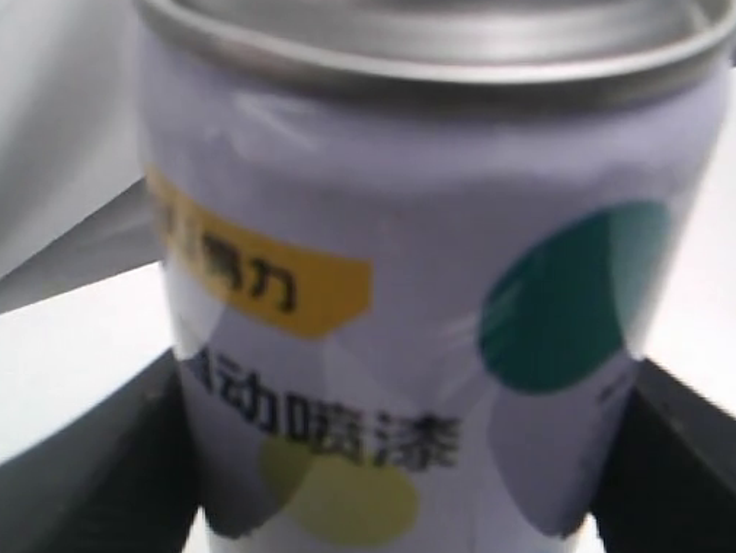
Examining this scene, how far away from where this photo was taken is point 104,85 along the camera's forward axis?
25.65 inches

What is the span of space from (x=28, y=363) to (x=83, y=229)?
1.100 feet

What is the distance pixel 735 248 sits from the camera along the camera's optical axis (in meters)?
0.400

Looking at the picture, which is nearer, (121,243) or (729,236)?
(729,236)

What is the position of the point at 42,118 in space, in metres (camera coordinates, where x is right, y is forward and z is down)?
(-0.294, 0.655, -0.144)

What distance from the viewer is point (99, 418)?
3.74 inches

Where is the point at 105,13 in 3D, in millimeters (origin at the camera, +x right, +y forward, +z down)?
(-224, 608, -224)

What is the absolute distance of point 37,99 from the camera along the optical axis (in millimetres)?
641

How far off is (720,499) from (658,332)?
1.026 feet

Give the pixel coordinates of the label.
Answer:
(406, 347)

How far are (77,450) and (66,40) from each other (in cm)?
61.3

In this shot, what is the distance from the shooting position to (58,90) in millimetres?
642

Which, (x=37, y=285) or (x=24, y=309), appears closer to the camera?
(x=24, y=309)

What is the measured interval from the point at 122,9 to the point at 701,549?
0.635 meters

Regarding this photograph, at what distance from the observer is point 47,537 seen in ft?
0.245

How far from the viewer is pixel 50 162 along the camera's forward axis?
27.07 inches

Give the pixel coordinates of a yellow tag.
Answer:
(269, 290)

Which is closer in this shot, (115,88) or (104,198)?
(115,88)

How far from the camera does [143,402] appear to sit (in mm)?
98
